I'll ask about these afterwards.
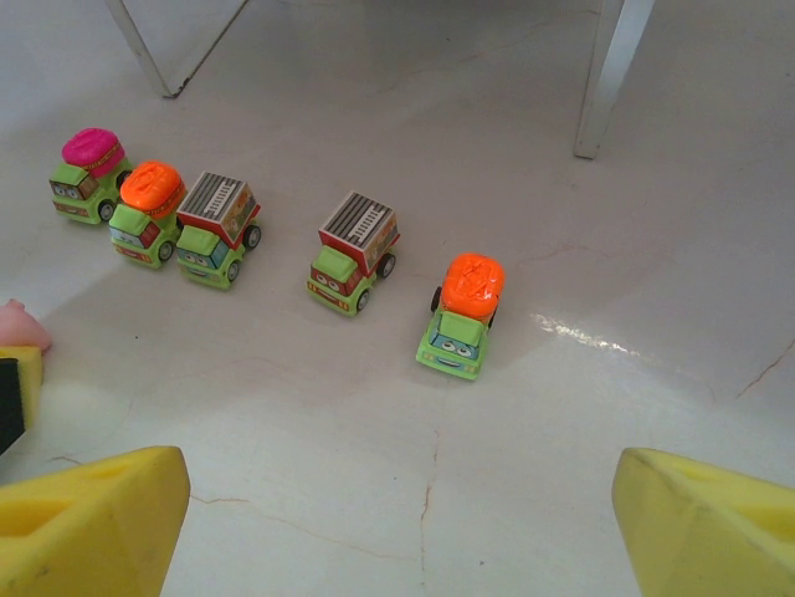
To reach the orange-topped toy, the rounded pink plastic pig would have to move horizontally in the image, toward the right.
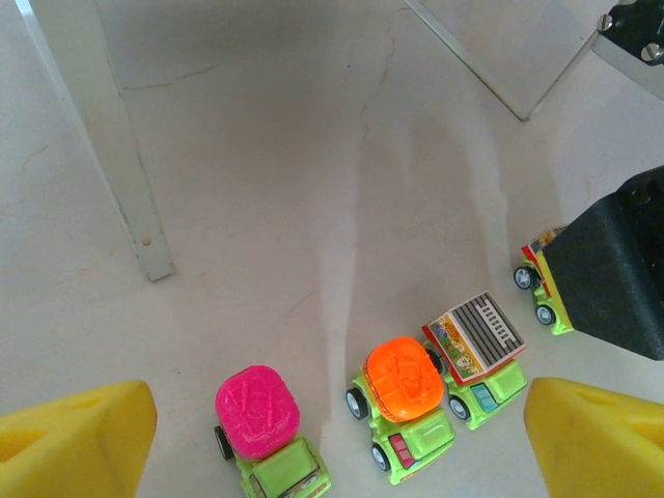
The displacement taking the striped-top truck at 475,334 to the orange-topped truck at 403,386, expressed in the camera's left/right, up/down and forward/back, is 32 mm left, 16 mm down and 16 mm back.
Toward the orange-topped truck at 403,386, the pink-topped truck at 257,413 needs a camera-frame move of 51 mm right, 5 mm up and 13 mm forward.
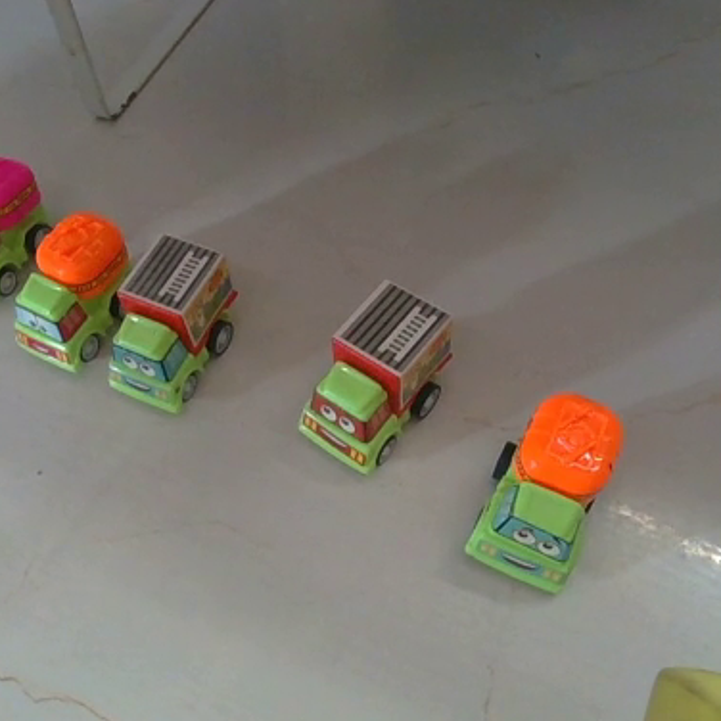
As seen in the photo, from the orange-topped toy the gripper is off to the left.
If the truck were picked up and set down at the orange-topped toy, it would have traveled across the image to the right.
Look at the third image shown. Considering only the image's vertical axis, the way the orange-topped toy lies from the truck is down.
